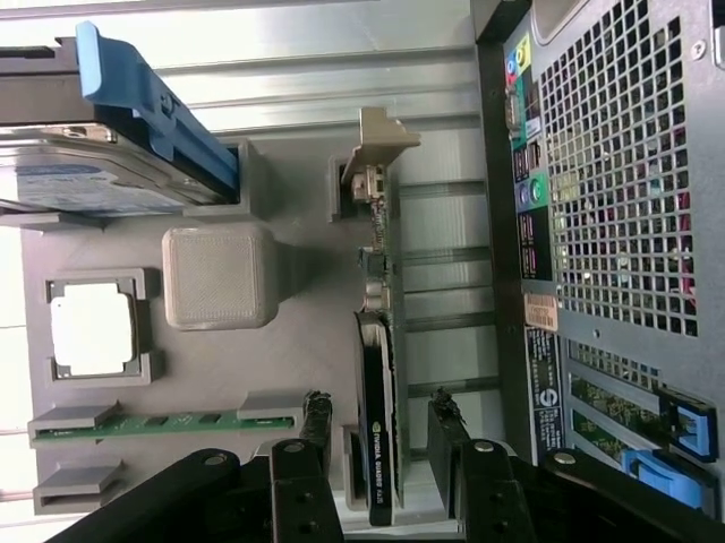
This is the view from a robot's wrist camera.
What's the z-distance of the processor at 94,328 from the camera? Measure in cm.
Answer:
24.1 cm.
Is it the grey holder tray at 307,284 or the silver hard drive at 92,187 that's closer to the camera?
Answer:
The silver hard drive.
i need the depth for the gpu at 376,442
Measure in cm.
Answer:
18.7 cm.
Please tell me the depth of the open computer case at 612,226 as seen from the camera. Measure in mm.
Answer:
165 mm.
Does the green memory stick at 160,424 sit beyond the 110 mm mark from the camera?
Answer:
Yes.
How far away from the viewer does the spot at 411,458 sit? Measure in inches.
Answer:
10.7 in.
